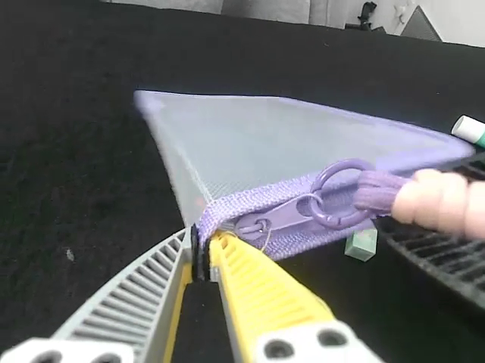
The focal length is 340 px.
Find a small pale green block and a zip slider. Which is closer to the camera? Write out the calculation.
Small pale green block: at (361, 245), depth ≈ 24.6 cm
Zip slider: at (251, 226), depth ≈ 14.4 cm
Comparison: 14.4 < 24.6
Answer: zip slider
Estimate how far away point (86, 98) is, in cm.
30.1
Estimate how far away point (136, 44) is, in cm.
34.8
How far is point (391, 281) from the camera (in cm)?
24.7
